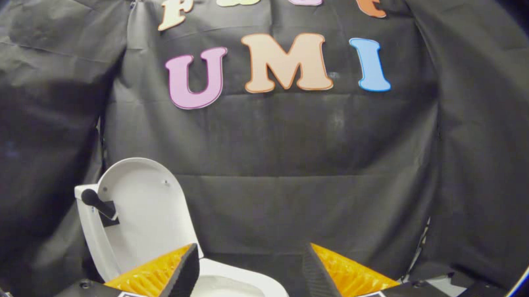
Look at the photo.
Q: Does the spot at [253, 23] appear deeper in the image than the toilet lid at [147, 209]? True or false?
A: true
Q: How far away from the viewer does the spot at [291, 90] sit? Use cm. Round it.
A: about 80 centimeters
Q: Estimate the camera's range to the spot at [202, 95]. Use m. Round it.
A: about 0.85 meters
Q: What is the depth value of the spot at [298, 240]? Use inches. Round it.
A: about 32 inches
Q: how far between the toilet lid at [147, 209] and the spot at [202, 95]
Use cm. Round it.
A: about 56 centimeters
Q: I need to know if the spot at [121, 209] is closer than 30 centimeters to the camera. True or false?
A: false
